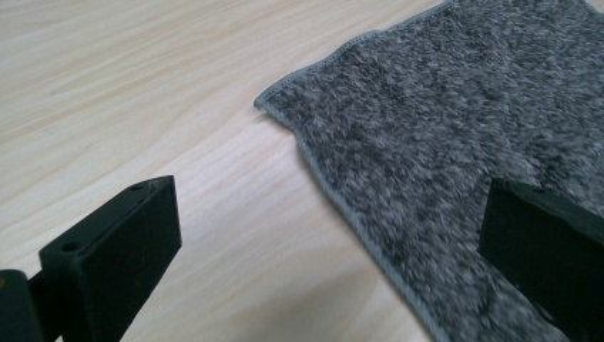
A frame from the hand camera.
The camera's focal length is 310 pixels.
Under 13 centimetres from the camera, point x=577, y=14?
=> nope
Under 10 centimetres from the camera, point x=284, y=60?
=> nope
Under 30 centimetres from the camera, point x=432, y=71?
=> yep
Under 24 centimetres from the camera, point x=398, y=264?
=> yep
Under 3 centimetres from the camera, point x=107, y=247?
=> nope
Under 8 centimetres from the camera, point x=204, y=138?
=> nope
